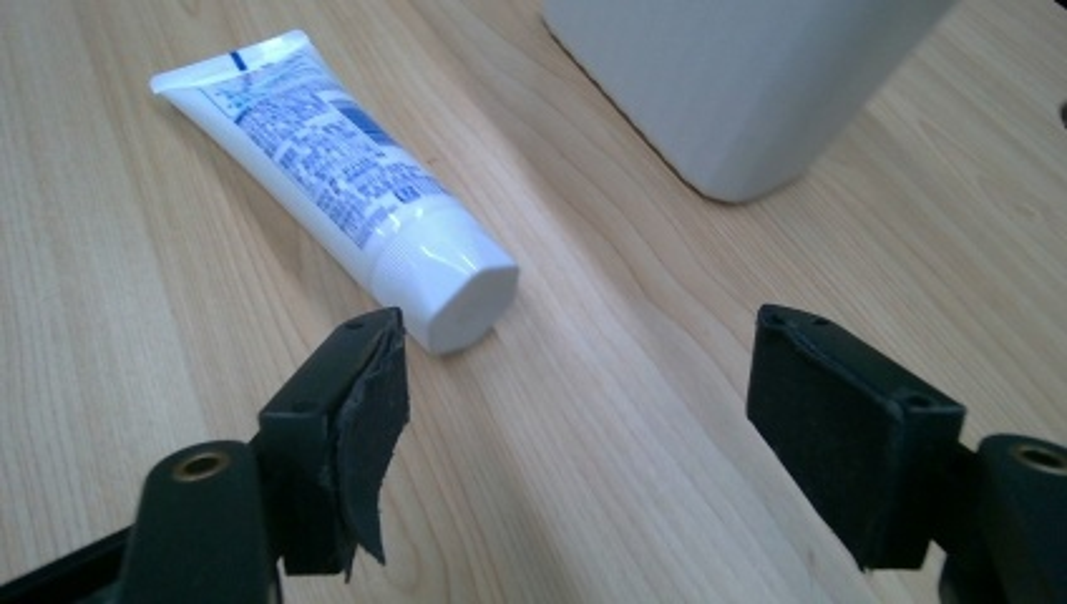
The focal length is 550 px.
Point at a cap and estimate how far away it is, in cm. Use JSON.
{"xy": [466, 295], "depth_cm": 15.6}
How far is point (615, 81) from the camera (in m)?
0.23
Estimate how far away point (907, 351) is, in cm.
20.3
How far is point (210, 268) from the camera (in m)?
0.18
